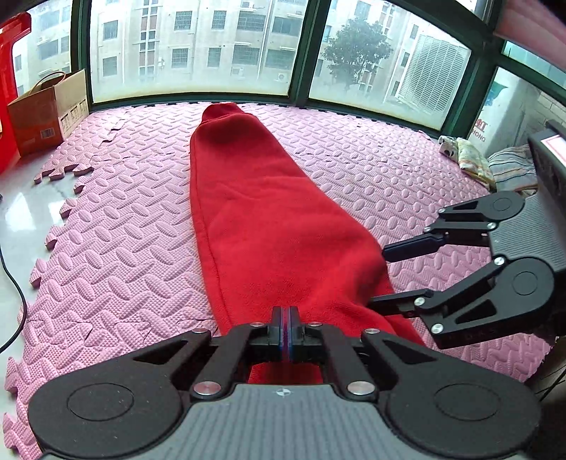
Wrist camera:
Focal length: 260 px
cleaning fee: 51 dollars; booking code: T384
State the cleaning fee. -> The cleaning fee is 51 dollars.
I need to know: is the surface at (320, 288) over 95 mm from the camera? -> yes
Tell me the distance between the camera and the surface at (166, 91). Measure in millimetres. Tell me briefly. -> 553 mm.
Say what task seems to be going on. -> The grippers seem to be handling or folding a piece of cloth.
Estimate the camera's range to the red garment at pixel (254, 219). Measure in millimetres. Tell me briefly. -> Roughly 249 mm from the viewpoint.
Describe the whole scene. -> A piece of red fabric lies on a pink mat in front of large windows with dark frames. Black and grey gripper parts reach in from the bottom and the right, and a cardboard box sits at the left. Pale buildings and a tree can be seen outside.
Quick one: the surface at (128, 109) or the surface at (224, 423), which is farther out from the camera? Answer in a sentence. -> The surface at (128, 109) is deeper.
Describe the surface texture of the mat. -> It has a raised pattern of short, leaf-like ridges running in different directions.
